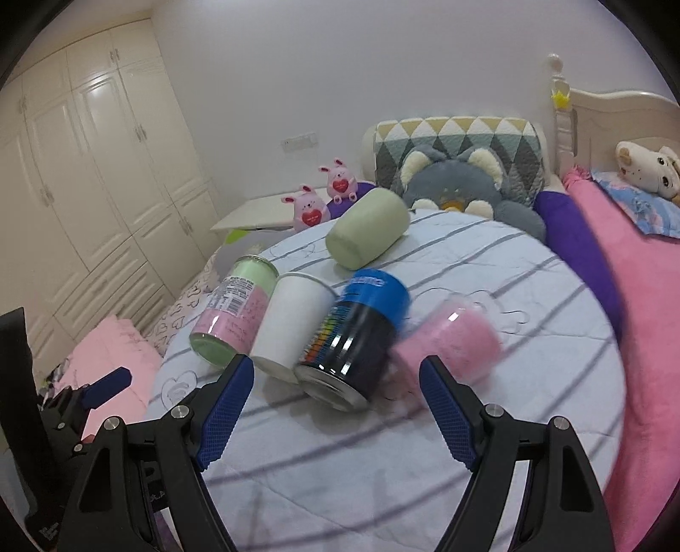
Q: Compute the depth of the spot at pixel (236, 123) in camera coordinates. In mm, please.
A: roughly 1313 mm
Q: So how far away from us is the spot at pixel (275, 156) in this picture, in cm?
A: roughly 139.5 cm
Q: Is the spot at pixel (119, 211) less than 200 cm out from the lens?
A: yes
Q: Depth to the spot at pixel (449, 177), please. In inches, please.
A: roughly 28.5 in
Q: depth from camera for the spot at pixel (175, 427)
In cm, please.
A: roughly 6.3 cm
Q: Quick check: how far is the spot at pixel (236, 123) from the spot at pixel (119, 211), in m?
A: roughly 0.956 m
